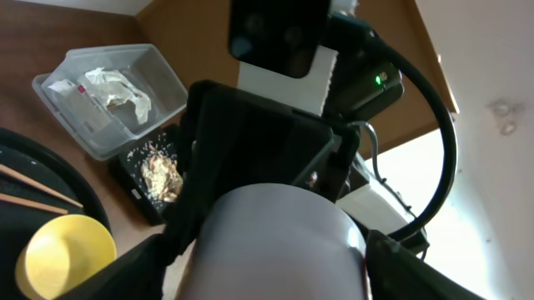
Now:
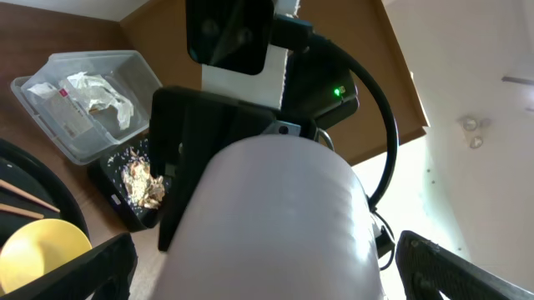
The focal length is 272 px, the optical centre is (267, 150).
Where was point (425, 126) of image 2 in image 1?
[453, 112]
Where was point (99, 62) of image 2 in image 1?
[116, 56]
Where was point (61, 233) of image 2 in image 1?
[85, 229]
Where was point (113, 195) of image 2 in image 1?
[133, 189]
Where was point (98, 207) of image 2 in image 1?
[119, 201]
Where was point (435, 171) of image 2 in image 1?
[462, 159]
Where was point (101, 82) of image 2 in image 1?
[118, 77]
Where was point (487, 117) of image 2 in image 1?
[522, 101]
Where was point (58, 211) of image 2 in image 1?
[82, 206]
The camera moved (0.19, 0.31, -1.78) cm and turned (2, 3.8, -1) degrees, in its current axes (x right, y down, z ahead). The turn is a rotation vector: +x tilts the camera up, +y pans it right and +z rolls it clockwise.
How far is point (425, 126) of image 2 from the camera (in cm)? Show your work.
Match in image 1: (453, 112)
Lens distortion: small
With the camera's turn undone = (453, 112) rotated by (-2, -3.8, 1) degrees = (427, 126)
Shift in x = 427 − 425 = 2 px, too small to triangulate
Estimated depth ≈ 98.3 cm
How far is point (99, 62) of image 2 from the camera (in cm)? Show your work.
Match in image 1: (116, 56)
Lens distortion: small
With the camera's turn undone = (116, 56) rotated by (-2, -3.8, 1) degrees = (95, 60)
Shift in x = 95 − 99 = -4 px, too small to triangulate
Estimated depth ≈ 60.6 cm
